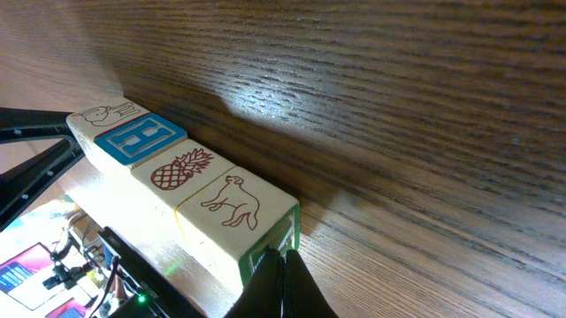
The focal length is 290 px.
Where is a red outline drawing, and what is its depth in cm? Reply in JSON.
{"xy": [233, 197], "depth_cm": 9.8}
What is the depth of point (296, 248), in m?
0.109
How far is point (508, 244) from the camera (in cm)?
6.2
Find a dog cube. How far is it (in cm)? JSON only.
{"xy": [239, 217], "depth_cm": 9.1}
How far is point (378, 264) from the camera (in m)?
0.094
